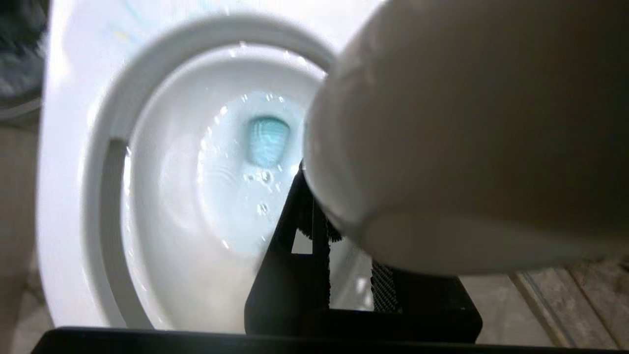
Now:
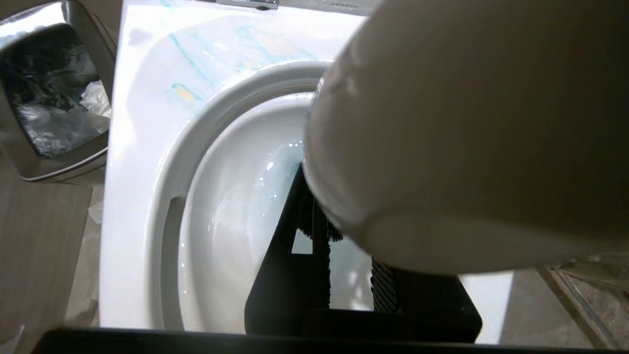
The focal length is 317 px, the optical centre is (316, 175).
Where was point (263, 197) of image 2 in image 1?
[213, 151]
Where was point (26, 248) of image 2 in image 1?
out of view
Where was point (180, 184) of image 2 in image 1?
[121, 127]
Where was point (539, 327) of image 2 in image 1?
[480, 293]
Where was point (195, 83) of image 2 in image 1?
[133, 25]
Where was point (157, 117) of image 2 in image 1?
[94, 56]
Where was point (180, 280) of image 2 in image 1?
[120, 219]
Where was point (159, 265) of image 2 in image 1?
[95, 200]
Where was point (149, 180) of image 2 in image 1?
[85, 117]
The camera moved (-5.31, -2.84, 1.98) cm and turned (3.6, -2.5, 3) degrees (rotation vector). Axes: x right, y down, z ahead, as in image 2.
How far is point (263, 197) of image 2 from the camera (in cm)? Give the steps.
Match in image 1: (213, 151)
Lens distortion: small
With the camera's turn undone = (213, 151) rotated by (-3.6, 2.5, -3) degrees = (228, 176)
Disparity in x = 228 - 263 = -35 px
Pixels from centre = 228 - 316 = -88 px
Depth = (focal length × move right - pixels from centre × move ahead) / disparity = (317 × (-5.31) - (-88) × 1.98) / (-35) = (-1683.27 - (-174.24)) / (-35) = -1509.03 / (-35) = 43.1 cm
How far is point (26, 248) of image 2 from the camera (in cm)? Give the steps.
Match in image 1: out of view, so can't triangulate
Depth by eye ≈ 55.2 cm
